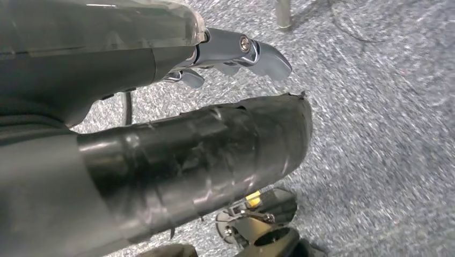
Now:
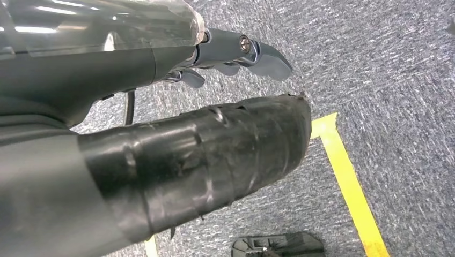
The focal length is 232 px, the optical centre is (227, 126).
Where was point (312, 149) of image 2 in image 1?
hidden
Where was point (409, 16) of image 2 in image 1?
out of view
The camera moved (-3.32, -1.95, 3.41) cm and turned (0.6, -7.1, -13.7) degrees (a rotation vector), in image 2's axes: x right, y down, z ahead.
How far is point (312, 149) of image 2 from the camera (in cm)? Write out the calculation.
In image 1: hidden, so can't triangulate
Estimated depth: about 62.2 cm
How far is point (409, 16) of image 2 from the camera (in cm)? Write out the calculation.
In image 1: out of view, so can't triangulate
Estimated depth: about 60.4 cm
